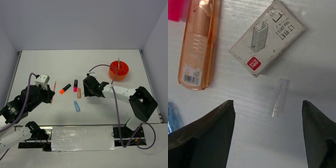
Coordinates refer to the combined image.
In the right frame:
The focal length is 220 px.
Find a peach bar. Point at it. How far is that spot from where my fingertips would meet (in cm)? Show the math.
Where the fingertips would meet: pixel (267, 106), depth ≈ 14.9 cm
Peach bar: pixel (199, 38), depth ≈ 17.3 cm
Ahead = object depth − fingertip depth = 17.3 − 14.9 = 2.4 cm
Right of the fingertips ≈ -5.5 cm
Down from the fingertips ≈ -5.1 cm
Distance = √(ahead² + right² + down²) = √(2.4² + (-5.5)² + (-5.1)²) = 7.9 cm
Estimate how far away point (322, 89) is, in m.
0.182
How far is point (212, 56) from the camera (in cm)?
18.4
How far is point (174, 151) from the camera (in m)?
0.066
